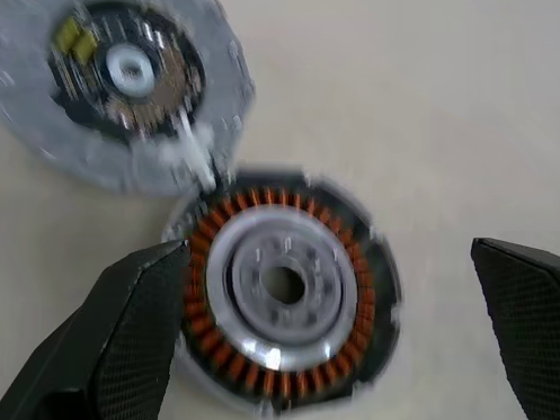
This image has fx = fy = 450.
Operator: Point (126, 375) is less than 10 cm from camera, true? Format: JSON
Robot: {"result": true}
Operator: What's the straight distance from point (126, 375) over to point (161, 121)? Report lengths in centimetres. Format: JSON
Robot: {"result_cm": 8.9}
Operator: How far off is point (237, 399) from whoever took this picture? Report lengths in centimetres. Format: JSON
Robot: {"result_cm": 12.8}
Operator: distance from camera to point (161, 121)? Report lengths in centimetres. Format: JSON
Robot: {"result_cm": 13.6}
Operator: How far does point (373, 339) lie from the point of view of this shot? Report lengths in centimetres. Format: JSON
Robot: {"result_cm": 15.5}
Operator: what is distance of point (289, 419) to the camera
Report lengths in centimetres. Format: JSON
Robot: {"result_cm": 14.3}
